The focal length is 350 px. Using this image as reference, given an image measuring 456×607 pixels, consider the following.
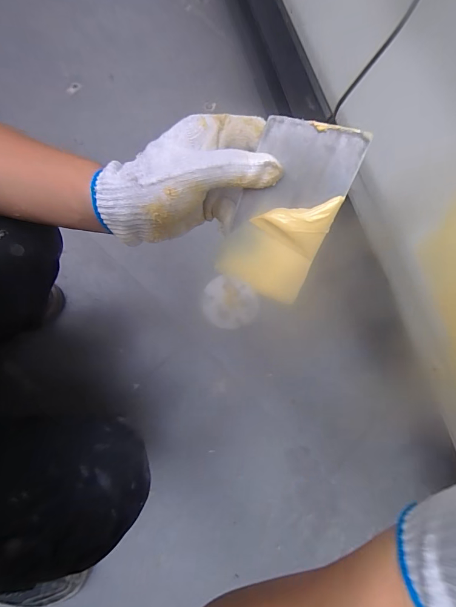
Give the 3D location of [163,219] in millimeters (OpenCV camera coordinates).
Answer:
(-50, -65, 272)

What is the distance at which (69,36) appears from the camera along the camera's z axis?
91.8cm

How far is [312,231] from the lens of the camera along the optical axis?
271 mm

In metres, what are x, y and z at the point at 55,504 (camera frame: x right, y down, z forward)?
(-0.170, 0.198, 0.348)

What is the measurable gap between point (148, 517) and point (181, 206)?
0.641 metres

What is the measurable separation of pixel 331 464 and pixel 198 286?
456 millimetres

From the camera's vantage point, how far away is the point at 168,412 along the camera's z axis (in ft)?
2.372

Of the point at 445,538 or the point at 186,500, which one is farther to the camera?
the point at 186,500

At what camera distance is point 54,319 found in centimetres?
71.4

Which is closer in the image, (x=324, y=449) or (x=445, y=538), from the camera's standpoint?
(x=445, y=538)

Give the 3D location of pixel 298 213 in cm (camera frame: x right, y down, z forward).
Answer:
(5.4, -6.9, 27.0)

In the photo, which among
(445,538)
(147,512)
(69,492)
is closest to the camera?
(445,538)

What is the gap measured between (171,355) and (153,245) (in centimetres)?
24.1

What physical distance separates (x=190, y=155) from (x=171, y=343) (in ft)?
1.749

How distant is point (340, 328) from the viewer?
751 millimetres

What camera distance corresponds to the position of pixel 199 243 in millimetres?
773

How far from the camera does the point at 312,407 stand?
0.737 metres

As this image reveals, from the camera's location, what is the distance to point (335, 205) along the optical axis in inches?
10.31

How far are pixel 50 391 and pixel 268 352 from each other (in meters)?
0.439

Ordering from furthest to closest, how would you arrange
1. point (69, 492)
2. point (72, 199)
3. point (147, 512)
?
point (147, 512) > point (69, 492) > point (72, 199)

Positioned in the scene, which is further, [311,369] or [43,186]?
[311,369]

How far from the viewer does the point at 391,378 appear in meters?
0.722

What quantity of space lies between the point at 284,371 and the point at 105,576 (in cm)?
49.1
